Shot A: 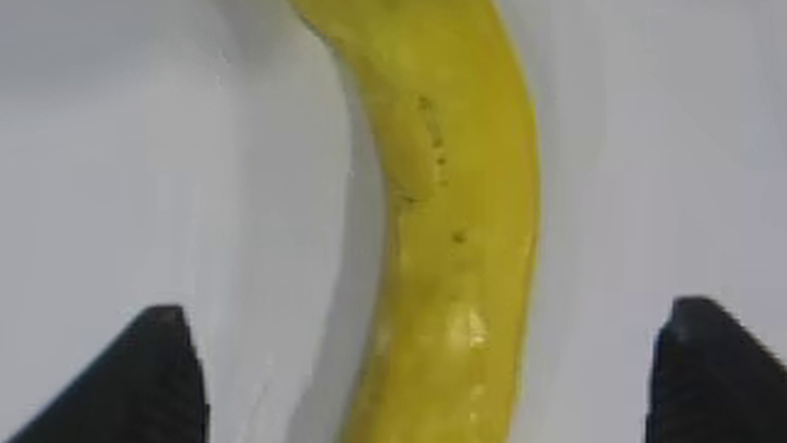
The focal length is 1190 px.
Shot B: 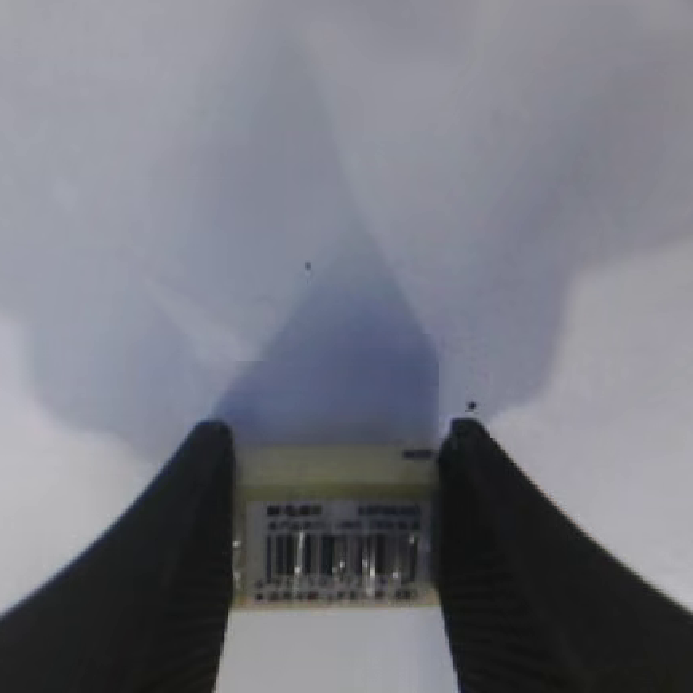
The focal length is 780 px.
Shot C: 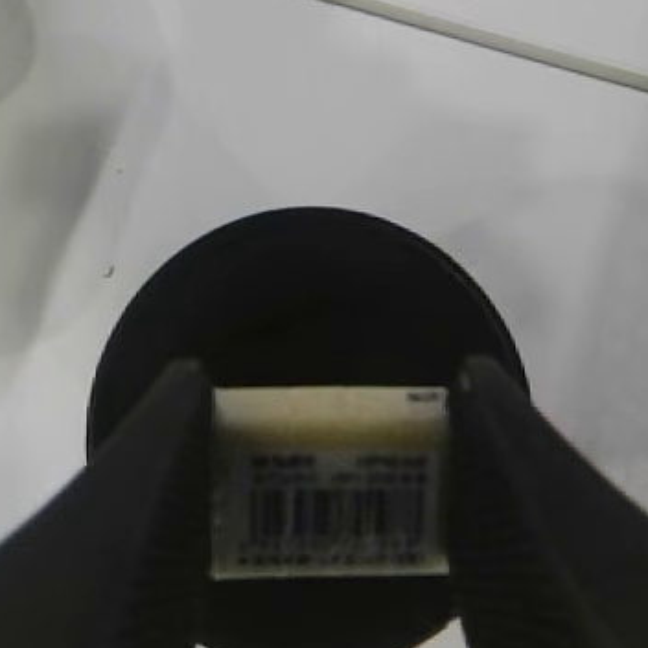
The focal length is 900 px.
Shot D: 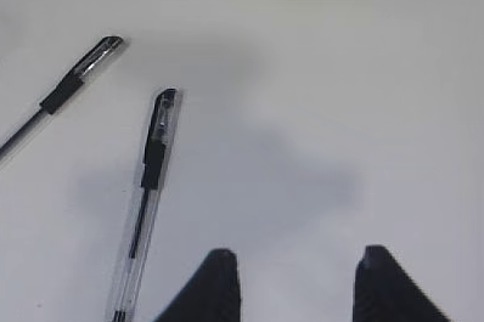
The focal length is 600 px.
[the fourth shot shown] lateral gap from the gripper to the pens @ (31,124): left: 16 cm
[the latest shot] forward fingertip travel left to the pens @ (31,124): 26 cm
